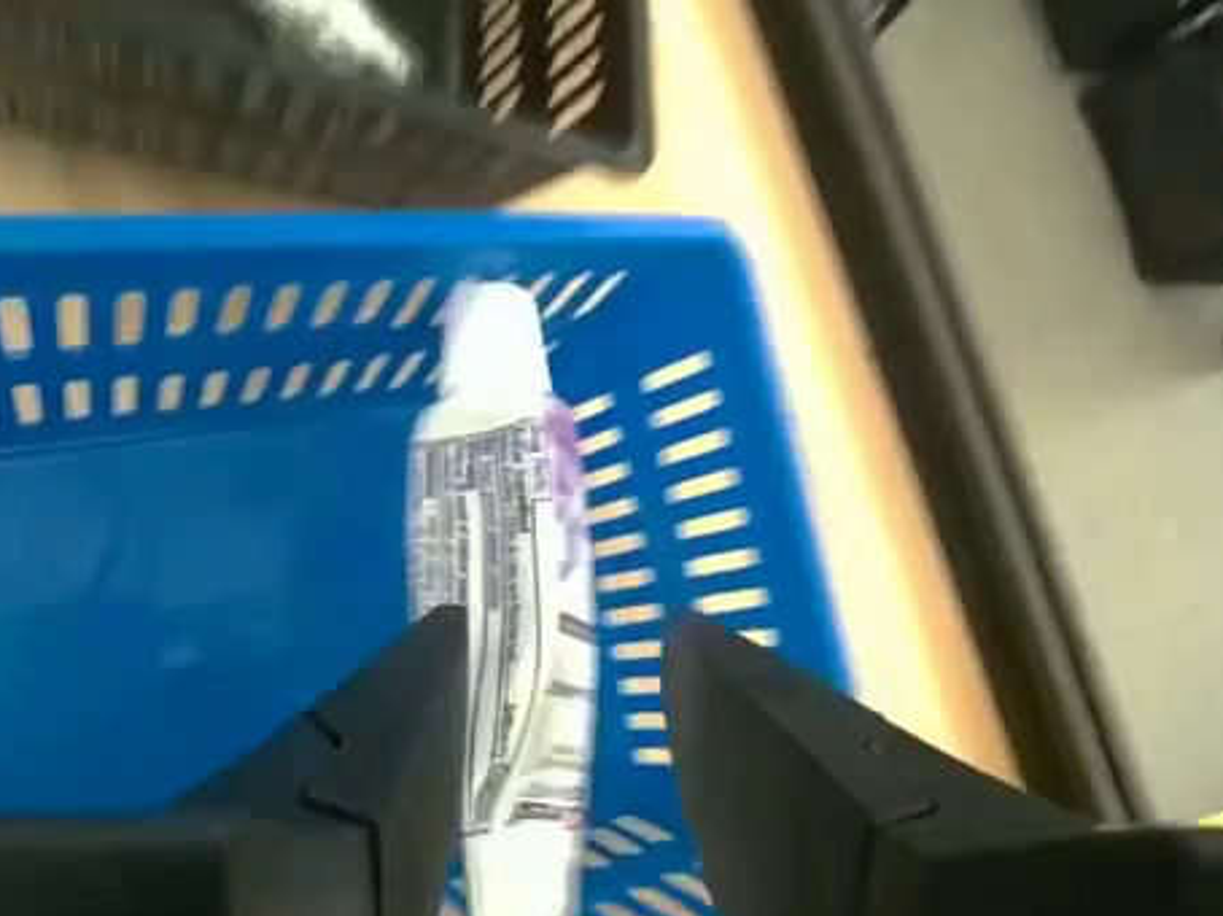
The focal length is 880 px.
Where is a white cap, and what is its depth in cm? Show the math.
Pixel: (494, 338)
Edges: (443, 340), (542, 340)
Size in the image = 542 - 443 = 99 px
Physical size ≈ 1.5 cm
Depth = focal length · physical size / size in the image = 880 · 1.5 / 99 = 13.3 cm
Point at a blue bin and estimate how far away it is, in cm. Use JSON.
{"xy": [28, 432], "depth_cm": 13.6}
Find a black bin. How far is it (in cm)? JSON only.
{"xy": [136, 76], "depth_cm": 13.1}
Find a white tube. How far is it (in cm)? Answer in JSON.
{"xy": [499, 553], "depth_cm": 11.7}
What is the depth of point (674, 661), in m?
0.102
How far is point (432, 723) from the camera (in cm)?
7.7
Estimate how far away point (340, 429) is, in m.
0.164
